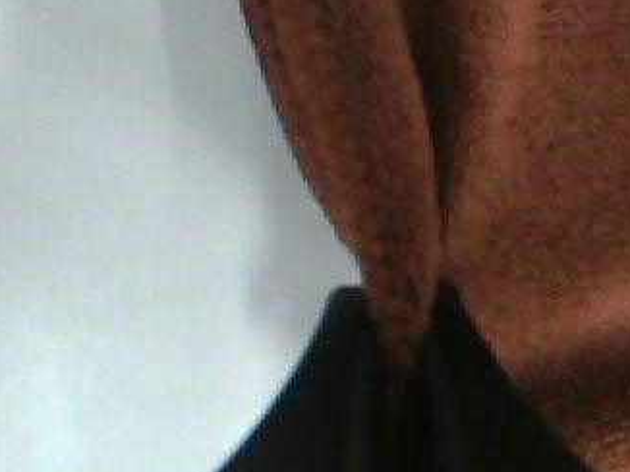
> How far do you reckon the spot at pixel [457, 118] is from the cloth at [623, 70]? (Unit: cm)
2.6 cm.
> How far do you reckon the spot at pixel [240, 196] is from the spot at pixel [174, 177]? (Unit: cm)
1.0 cm.
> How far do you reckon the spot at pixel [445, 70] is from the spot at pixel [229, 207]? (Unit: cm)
3.5 cm.
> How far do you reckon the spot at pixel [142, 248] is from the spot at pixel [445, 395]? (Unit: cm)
5.6 cm.
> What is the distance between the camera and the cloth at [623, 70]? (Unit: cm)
12.9 cm.
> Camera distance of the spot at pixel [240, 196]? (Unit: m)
0.133 m.
